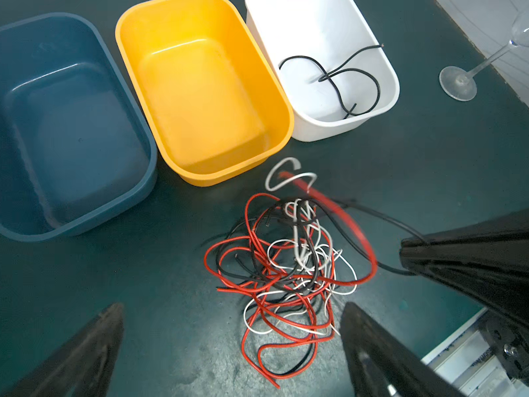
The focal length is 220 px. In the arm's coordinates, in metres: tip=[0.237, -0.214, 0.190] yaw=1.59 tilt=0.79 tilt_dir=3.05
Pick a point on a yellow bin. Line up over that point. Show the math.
Yellow bin: pixel (215, 105)
Spot straight below the gripper: (214, 286)
Error right in the picture ≈ -0.003 m
Error up in the picture ≈ 0.233 m
Picture right, in the arm's axes = (cos(yaw), sin(yaw)) = (cos(1.59), sin(1.59)) = (-0.019, 1.000)
Picture up, in the arm's axes = (-sin(yaw), cos(yaw)) = (-1.000, -0.019)
Move = error right * picture right + error up * picture up = -0.003 * (-0.019, 1.000) + 0.233 * (-1.000, -0.019) = (-0.233, -0.007) m
Goal = tip + move = (0.237, -0.214) + (-0.233, -0.007) = (0.004, -0.221) m
Distance to move = sqrt((-0.233)^2 + (-0.007)^2) = 0.233 m
Already lined up (within 0.02 m)? 0.233 >= 0.02, so no
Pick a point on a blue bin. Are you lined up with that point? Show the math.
Blue bin: pixel (57, 137)
Spot straight below the gripper: (214, 286)
Error right in the picture ≈ -0.209 m
Error up in the picture ≈ 0.172 m
Picture right, in the arm's axes = (cos(yaw), sin(yaw)) = (cos(1.59), sin(1.59)) = (-0.019, 1.000)
Picture up, in the arm's axes = (-sin(yaw), cos(yaw)) = (-1.000, -0.019)
Move = error right * picture right + error up * picture up = -0.209 * (-0.019, 1.000) + 0.172 * (-1.000, -0.019) = (-0.168, -0.212) m
Goal = tip + move = (0.237, -0.214) + (-0.168, -0.212) = (0.069, -0.426) m
Distance to move = sqrt((-0.168)^2 + (-0.212)^2) = 0.270 m
Lined up (within 0.02 m)? 0.270 >= 0.02, so no
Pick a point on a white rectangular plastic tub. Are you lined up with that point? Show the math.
White rectangular plastic tub: pixel (321, 29)
Spot straight below the gripper: (214, 286)
Error right in the picture ≈ 0.174 m
Error up in the picture ≈ 0.383 m
Picture right, in the arm's axes = (cos(yaw), sin(yaw)) = (cos(1.59), sin(1.59)) = (-0.019, 1.000)
Picture up, in the arm's axes = (-sin(yaw), cos(yaw)) = (-1.000, -0.019)
Move = error right * picture right + error up * picture up = 0.174 * (-0.019, 1.000) + 0.383 * (-1.000, -0.019) = (-0.386, 0.167) m
Goal = tip + move = (0.237, -0.214) + (-0.386, 0.167) = (-0.149, -0.047) m
Distance to move = sqrt((-0.386)^2 + 0.167^2) = 0.421 m
Lined up (within 0.02 m)? 0.421 >= 0.02, so no
